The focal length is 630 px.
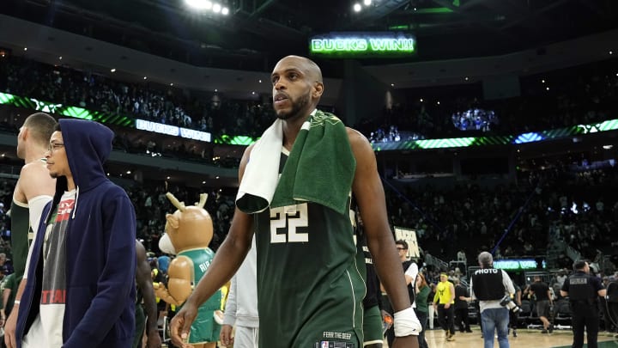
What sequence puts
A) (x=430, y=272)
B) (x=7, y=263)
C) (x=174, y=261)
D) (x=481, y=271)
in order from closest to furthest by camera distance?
1. (x=174, y=261)
2. (x=481, y=271)
3. (x=7, y=263)
4. (x=430, y=272)

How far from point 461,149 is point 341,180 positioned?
116 feet

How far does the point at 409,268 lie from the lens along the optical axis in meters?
8.65

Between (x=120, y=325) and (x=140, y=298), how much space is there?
10.9ft

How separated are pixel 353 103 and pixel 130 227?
113 ft

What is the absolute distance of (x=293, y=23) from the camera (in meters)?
34.4

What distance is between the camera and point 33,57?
32094 millimetres

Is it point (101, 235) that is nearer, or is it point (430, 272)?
point (101, 235)

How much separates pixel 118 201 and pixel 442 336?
15.3 m

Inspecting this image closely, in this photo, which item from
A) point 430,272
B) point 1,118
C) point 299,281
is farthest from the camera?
point 1,118

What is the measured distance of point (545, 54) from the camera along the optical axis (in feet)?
115

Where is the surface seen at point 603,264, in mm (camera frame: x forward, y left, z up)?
(24312, -11331, -3464)

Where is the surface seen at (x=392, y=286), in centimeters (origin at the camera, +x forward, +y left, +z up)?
(256, -34, -46)

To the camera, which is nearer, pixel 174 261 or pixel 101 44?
pixel 174 261

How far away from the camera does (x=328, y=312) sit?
2.39 metres

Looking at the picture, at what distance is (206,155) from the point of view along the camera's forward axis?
37.0 m

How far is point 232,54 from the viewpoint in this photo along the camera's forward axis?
122 ft

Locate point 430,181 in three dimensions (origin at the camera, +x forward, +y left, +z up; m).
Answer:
(37.19, -7.14, -0.45)

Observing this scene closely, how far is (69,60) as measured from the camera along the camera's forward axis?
3288 centimetres

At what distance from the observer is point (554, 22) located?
33.7 metres

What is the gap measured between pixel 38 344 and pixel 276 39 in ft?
114

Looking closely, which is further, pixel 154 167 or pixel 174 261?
pixel 154 167

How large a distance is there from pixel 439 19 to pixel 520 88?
7.06 m
